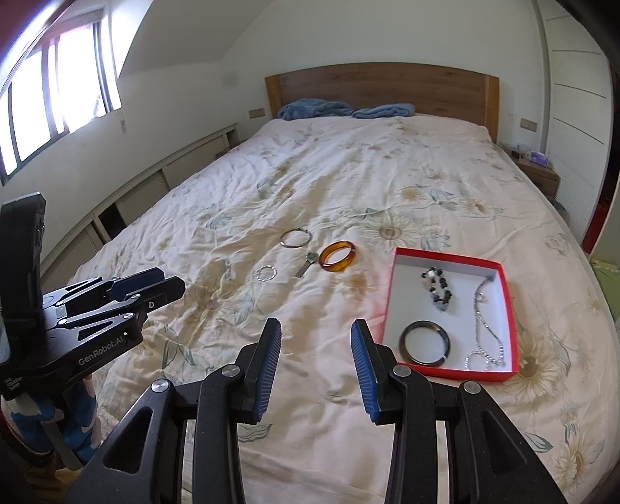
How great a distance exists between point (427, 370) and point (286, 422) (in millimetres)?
184

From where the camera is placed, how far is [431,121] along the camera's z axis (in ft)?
3.72

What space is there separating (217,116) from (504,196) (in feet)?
7.27

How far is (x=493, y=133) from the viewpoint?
1.23 meters

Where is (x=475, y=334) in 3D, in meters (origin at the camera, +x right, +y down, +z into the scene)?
(0.244, 0.107, 0.295)

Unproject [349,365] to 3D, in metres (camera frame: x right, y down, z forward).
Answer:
(0.045, 0.134, 0.299)

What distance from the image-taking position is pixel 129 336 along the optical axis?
0.10 m

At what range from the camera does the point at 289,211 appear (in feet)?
1.89

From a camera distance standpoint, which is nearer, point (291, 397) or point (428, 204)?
point (291, 397)

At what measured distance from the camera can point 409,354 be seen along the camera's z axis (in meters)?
0.29

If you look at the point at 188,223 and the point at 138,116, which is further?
the point at 138,116

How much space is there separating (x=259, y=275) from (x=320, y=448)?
331mm

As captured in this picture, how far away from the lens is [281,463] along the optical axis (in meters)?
0.20

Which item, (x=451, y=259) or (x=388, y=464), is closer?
(x=388, y=464)

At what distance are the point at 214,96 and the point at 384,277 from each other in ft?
7.20

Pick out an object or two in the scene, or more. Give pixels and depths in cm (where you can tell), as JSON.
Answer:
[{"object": "red tray", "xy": [449, 374], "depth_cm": 24.3}, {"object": "dark bangle", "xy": [425, 343]}, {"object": "silver chain", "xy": [481, 324]}, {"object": "beaded bracelet", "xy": [438, 289]}]

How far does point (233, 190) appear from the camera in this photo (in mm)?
804

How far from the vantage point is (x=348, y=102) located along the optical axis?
1.51 metres
